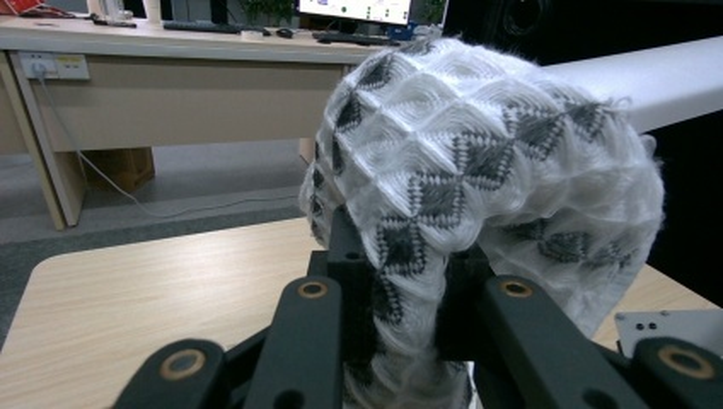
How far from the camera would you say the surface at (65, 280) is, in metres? 0.411 m
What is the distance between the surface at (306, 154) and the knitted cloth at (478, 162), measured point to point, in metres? 2.259 m
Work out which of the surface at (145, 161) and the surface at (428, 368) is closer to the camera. the surface at (428, 368)
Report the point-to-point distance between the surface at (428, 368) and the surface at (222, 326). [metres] 0.353 m
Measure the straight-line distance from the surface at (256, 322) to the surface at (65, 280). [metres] 0.225 m
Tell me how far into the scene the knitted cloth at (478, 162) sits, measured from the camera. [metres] 0.070 m
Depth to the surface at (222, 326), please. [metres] 0.382 m
